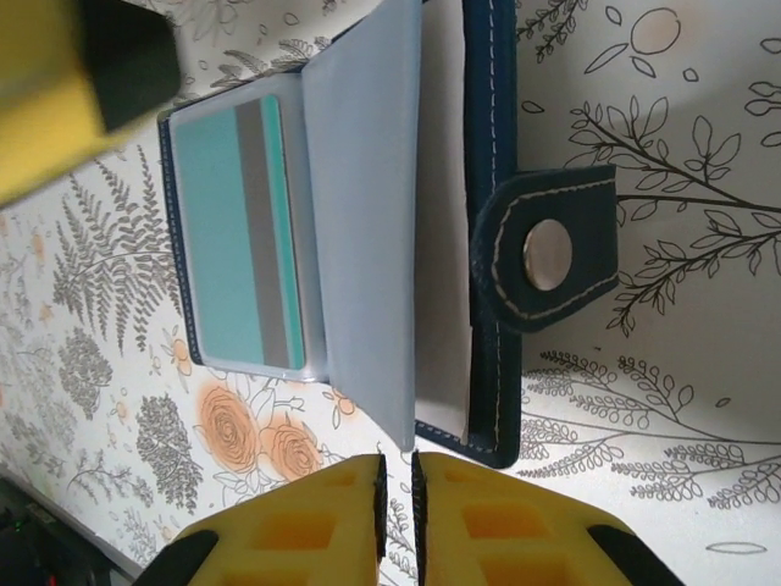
> gap between jaw tips and the teal card at (238,232)? (in centimetres) Number only.
10.4
> How far is the card holder at (494,147) in front of your fingers, counting only the gripper's forward direction? (in centimetres) Number only.
2.3
> Which way, up or down in the wrist camera picture, should the jaws move so they point straight at the card holder at (494,147)?
up
> How big is the sideways gap from the hand to the card holder at (494,147), and which way? (in centimetres)
1.8 right
